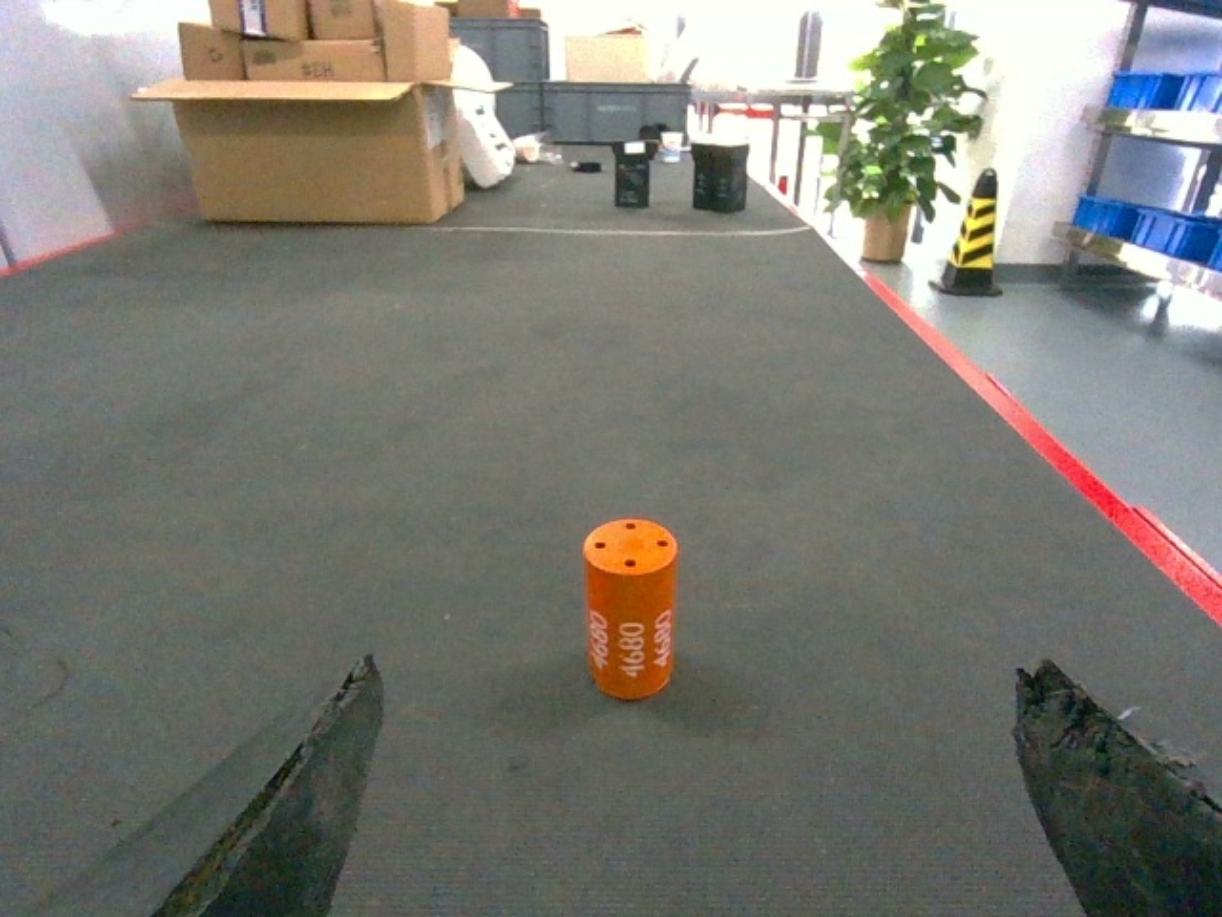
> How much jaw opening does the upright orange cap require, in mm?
41 mm wide.
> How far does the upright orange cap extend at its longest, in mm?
I'd guess 88 mm.
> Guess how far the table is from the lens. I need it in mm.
It's about 755 mm away.
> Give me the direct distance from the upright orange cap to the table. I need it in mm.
About 438 mm apart.
